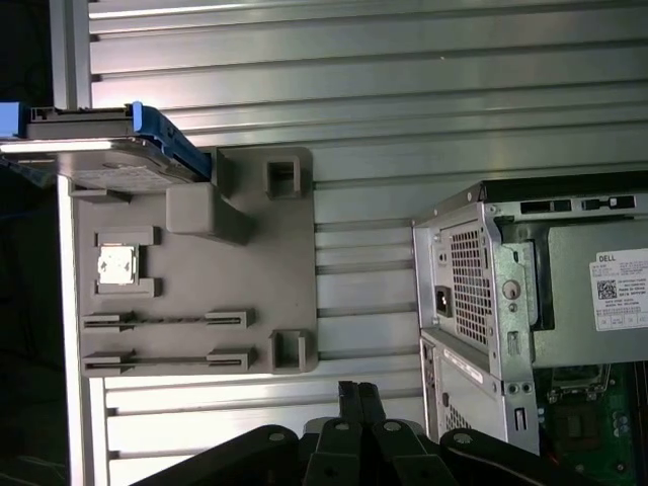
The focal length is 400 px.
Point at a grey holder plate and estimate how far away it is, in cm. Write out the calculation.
Location: (213, 306)
Endpoints: (77, 265), (313, 259)
Span in pixels = √((313 − 77)² + (265 − 259)²) = 236 px
Physical span ≈ 22.1 cm
Distance from the camera = focal length × physical span / span in pixels = 400 × 22.1 / 236 = 37.5 cm
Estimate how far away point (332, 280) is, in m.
0.38
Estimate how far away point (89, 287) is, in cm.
36.6
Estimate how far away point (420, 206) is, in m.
0.38
